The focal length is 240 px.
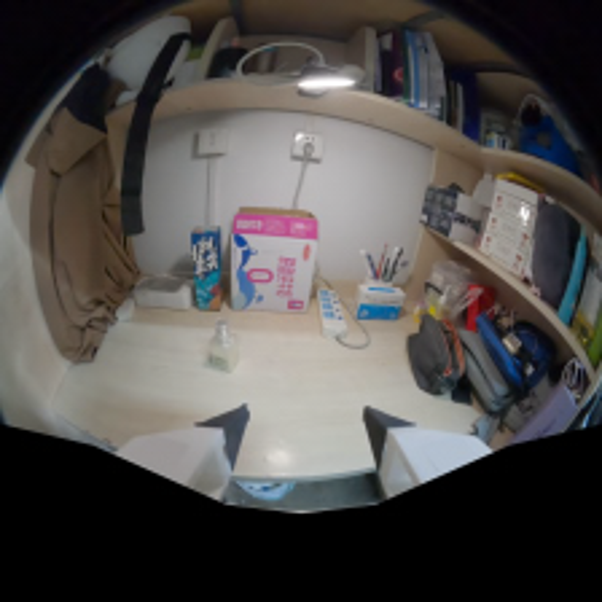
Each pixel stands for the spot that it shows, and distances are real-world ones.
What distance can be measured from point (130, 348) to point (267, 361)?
35.7 cm

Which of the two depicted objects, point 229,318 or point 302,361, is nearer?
point 302,361

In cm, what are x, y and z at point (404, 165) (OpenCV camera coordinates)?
(35.3, -47.0, 64.4)

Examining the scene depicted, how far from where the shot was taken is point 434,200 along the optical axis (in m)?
0.585

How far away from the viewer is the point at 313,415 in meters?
0.406

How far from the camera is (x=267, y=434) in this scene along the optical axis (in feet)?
1.178

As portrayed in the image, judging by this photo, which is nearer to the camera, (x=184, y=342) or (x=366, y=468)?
(x=366, y=468)

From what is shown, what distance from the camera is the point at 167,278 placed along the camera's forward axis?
67.0 cm

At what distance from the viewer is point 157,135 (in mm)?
503

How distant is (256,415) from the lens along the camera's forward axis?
0.390 meters

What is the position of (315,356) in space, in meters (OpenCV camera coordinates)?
(0.035, 0.127, 0.548)

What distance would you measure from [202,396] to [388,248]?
754 millimetres

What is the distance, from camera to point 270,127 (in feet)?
1.833

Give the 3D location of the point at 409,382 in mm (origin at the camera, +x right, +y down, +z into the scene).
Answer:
(257, 190, 491)

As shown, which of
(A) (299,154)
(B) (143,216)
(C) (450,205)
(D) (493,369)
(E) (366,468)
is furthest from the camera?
(B) (143,216)

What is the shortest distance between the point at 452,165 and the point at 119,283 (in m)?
1.125

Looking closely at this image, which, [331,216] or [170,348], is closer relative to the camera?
[170,348]

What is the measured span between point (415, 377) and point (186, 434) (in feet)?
1.795

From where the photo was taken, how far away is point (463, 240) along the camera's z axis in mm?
541

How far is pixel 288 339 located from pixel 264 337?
0.202 feet

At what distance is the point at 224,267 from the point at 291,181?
0.369 metres

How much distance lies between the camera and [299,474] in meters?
0.298

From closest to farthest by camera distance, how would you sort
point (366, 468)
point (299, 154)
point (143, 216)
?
point (366, 468) < point (299, 154) < point (143, 216)
